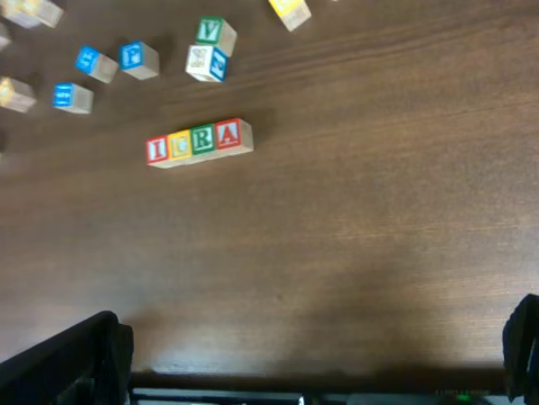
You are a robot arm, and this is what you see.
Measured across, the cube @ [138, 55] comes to 0.042 meters.
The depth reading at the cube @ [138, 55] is 0.428 meters.
